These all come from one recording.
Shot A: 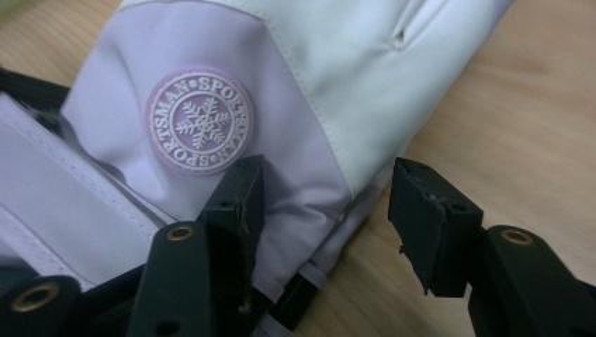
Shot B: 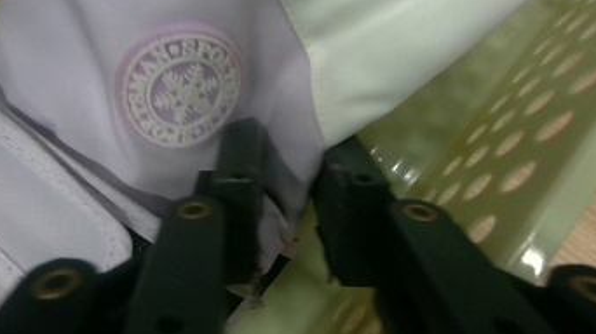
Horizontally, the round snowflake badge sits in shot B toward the left.
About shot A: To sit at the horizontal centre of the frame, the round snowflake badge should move right.
